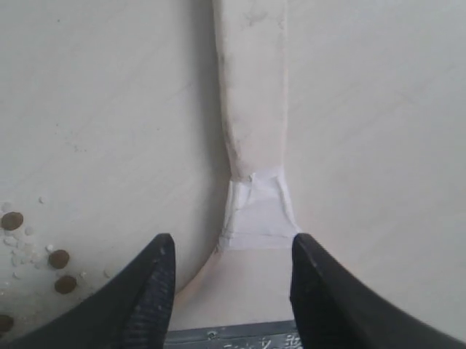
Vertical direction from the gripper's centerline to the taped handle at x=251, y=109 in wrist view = up
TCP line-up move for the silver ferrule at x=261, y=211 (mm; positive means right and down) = [10, -4]
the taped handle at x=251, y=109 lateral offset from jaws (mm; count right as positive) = 6
